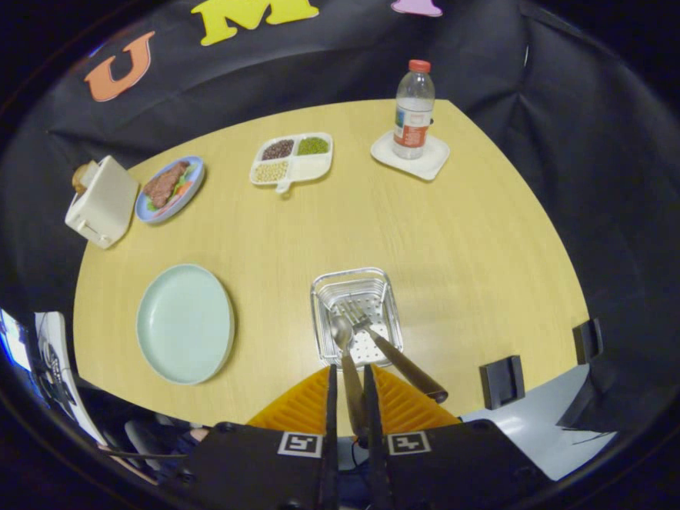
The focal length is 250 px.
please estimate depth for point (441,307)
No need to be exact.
Roughly 12 inches from the viewpoint.
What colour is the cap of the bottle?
The bottle's cap is red.
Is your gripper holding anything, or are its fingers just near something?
I can't tell for sure; the handle of a utensil lies between or just by the gripper's fingers.
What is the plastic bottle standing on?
The bottle is standing on a small white plate.
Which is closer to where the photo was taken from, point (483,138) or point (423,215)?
Point (423,215) is nearer the lens.
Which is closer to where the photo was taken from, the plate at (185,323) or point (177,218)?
Looks like the plate at (185,323).
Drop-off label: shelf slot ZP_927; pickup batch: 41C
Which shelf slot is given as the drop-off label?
ZP_927
